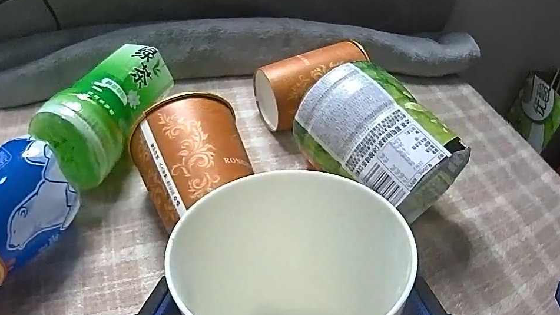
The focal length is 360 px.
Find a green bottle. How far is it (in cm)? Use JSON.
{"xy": [88, 119], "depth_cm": 18.6}
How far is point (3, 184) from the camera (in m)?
0.139
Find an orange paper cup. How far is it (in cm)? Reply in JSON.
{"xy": [186, 149], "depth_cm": 17.8}
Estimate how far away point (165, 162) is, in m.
0.177
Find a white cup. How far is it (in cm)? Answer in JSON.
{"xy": [291, 274], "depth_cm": 15.0}
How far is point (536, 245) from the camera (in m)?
0.249
